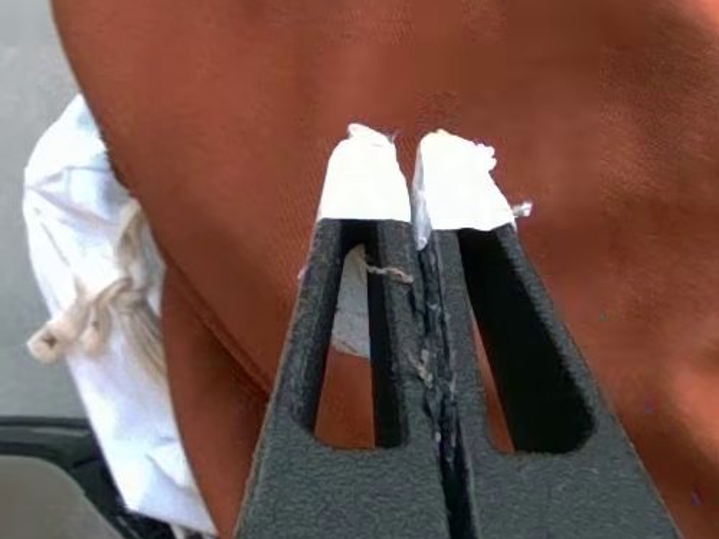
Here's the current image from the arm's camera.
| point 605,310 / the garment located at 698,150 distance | 33 mm |
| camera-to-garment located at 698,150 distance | 161 mm |
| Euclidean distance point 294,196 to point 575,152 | 63 mm |
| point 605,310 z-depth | 174 mm |
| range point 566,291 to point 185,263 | 99 mm |
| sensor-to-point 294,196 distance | 204 mm |
